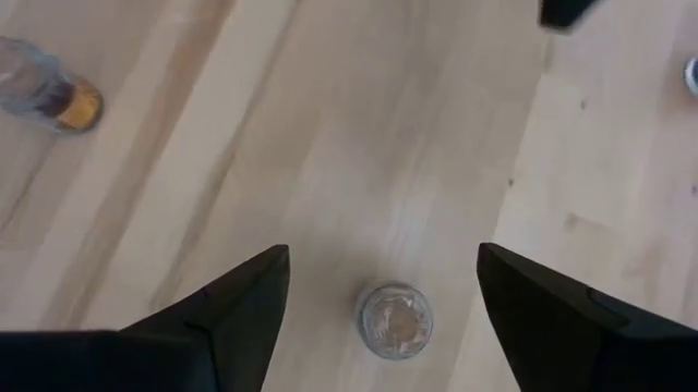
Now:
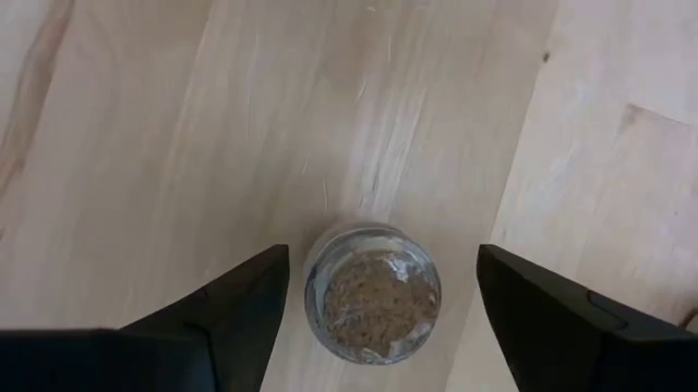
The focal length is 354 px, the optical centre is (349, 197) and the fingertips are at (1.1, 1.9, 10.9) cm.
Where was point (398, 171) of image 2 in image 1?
[415, 250]
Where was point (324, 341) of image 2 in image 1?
[367, 343]
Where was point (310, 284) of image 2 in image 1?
[360, 312]
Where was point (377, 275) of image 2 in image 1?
[397, 308]
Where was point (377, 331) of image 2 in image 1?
[395, 337]
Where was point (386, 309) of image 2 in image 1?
[401, 326]
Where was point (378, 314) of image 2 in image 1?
[396, 328]
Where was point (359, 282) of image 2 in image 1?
[387, 310]
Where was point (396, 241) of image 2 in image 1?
[409, 290]
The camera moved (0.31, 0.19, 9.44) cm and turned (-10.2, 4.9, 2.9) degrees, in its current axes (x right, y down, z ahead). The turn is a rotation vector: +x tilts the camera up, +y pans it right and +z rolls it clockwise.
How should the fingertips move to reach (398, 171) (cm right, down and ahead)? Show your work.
Match in image 1: (415, 250)
Lens distortion: small
Without the rotation = (415, 250) rotated by (10.2, -4.9, -2.9) degrees = (384, 184)
Shift in x = 384 - 398 = -14 px
Pixels from centre = 384 - 349 = 35 px
Depth = (focal length * move right - pixels from centre * move ahead) / shift = (354 * 0.31 - 35 * 9.44) / (-14) = (109.74 - 330.4) / (-14) = -220.66 / (-14) = 15.8 cm
Right of the camera = (x - centre x) * depth / focal length = (398 - 349) * 15.8 / 354 = 2.2 cm
Down from the camera = (y - centre y) * depth / focal length = (171 - 197) * 15.8 / 354 = -1.2 cm
From the fingertips = (right, down, depth) - fingertips = (2.2, -1.2, 15.8) - (1.1, 1.9, 10.9) = (1.1, -3.1, 4.9) cm
Would the fingertips close on that exact spot? no
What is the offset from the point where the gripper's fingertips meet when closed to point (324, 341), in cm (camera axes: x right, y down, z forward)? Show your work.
Match in image 1: (367, 343)
Lens distortion: small
Without the rotation = (367, 343) rotated by (10.2, -4.9, -2.9) degrees = (342, 273)
Shift in y = 273 - 341 = -68 px
Pixels from centre = 273 - 197 = 76 px
Depth = (focal length * move down - pixels from centre * move ahead) / shift = (354 * 0.19 - 76 * 9.44) / (-68) = (67.26 - 717.44) / (-68) = -650.18 / (-68) = 9.6 cm
Right of the camera = (x - centre x) * depth / focal length = (324 - 349) * 9.6 / 354 = -0.7 cm
Down from the camera = (y - centre y) * depth / focal length = (341 - 197) * 9.6 / 354 = 3.9 cm
From the fingertips = (right, down, depth) - fingertips = (-0.7, 3.9, 9.6) - (1.1, 1.9, 10.9) = (-1.8, 2.0, -1.3) cm
Would the fingertips close on that exact spot? maybe
